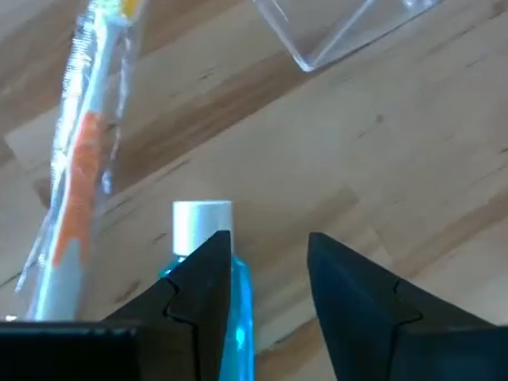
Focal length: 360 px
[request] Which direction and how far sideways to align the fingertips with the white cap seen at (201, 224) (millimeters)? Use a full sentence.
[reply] To be in line with the white cap seen at (201, 224), the fingertips should slide 23 mm left.
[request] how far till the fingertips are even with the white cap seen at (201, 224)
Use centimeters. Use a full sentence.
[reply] Along the gripper's pointing direction, the white cap seen at (201, 224) lies ahead of the fingertips by 3.4 cm.
